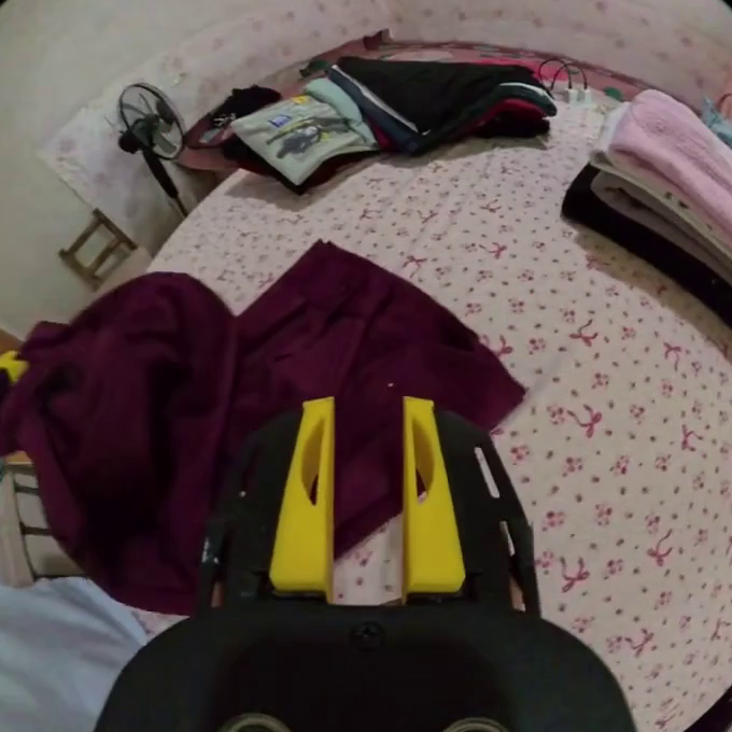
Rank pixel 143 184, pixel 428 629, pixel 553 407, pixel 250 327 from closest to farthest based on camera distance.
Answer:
pixel 428 629 → pixel 553 407 → pixel 250 327 → pixel 143 184

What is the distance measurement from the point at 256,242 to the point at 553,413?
0.478 m

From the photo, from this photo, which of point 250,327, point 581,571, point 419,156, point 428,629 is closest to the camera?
point 428,629

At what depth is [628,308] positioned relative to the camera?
0.841 ft

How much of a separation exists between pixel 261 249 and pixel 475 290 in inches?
12.98

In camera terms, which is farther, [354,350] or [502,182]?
[502,182]

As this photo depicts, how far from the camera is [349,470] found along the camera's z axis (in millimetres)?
244

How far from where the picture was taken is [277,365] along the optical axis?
307 mm

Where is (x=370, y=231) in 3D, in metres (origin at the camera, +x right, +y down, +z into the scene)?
(0.007, -0.183, 0.395)

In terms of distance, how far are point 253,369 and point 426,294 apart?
0.199 m

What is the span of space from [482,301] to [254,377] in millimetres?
251

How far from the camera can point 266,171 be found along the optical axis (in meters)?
0.498

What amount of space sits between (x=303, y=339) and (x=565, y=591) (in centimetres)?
34.0

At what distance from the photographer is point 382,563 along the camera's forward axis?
0.691 ft

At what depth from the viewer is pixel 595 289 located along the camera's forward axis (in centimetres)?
27.5

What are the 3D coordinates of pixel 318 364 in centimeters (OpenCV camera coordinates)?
(-4.7, -0.2, 29.5)

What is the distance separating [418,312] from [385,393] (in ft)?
0.296

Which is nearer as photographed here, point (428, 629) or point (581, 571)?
point (428, 629)

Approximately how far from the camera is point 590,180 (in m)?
0.295

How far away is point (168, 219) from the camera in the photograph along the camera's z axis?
1.451m

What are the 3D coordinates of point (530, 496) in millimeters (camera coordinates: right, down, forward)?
(133, 101, 206)

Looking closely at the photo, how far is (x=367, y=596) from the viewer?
0.200 meters

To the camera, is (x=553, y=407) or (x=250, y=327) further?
(x=250, y=327)
